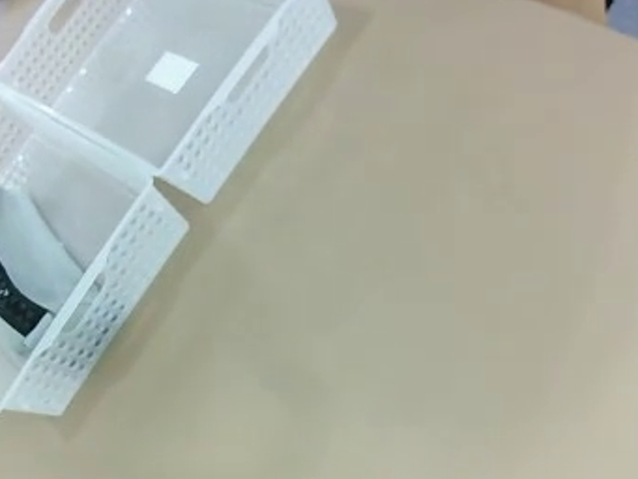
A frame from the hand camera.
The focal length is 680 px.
**Which is the more faraway one, point (0, 186) or point (324, 279)?**
point (0, 186)

**What is the distance between the camera and point (386, 236)?**
473 mm

**How far is point (0, 210) away from point (34, 279)?**
95 mm

**Point (0, 210) farther than point (313, 262) by?**
138 mm

